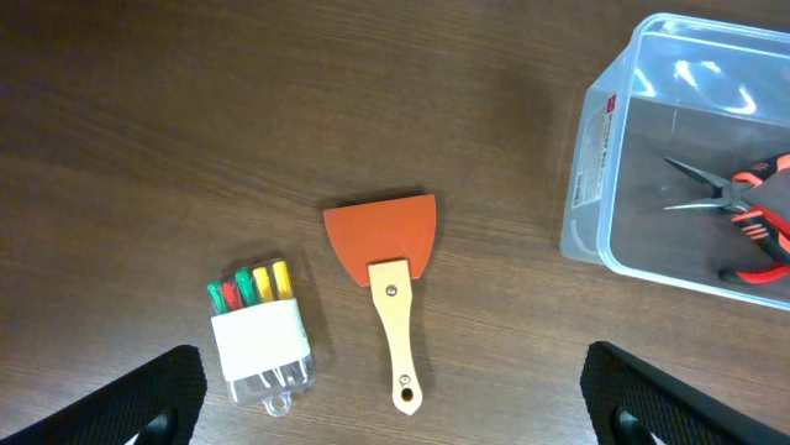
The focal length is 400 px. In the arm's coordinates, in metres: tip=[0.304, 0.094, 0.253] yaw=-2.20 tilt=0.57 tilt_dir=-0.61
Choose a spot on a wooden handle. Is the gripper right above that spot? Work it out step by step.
Wooden handle: at (390, 282)
Where the gripper would land: (398, 295)
Error right in the image ≈ -0.006 m
Error up in the image ≈ 0.010 m
Image right, in the arm's axes = (cos(yaw), sin(yaw)) = (cos(-2.20), sin(-2.20)) = (-0.589, -0.808)
Image up, in the arm's axes = (-sin(yaw), cos(yaw)) = (0.808, -0.589)
Move = error right × image right + error up × image up = -0.006 × (-0.589, -0.808) + 0.010 × (0.808, -0.589) = (0.012, -0.001) m
New position = tip + move = (0.304, 0.094) + (0.012, -0.001) = (0.316, 0.093) m
Length of the move = √(0.012² + (-0.001)²) = 0.012 m
Lined up (within 0.02 m)? 0.012 < 0.02, so yes
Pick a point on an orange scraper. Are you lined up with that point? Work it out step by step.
Orange scraper: at (383, 233)
Where the gripper would land: (398, 295)
Error right in the image ≈ -0.014 m
Error up in the image ≈ 0.053 m
Image right, in the arm's axes = (cos(yaw), sin(yaw)) = (cos(-2.20), sin(-2.20)) = (-0.589, -0.808)
Image up, in the arm's axes = (-sin(yaw), cos(yaw)) = (0.808, -0.589)
Move = error right × image right + error up × image up = -0.014 × (-0.589, -0.808) + 0.053 × (0.808, -0.589) = (0.051, -0.020) m
New position = tip + move = (0.304, 0.094) + (0.051, -0.020) = (0.355, 0.074) m
Length of the move = √(0.051² + (-0.020)²) = 0.055 m
Lined up (within 0.02 m)? 0.055 ≥ 0.02, so no
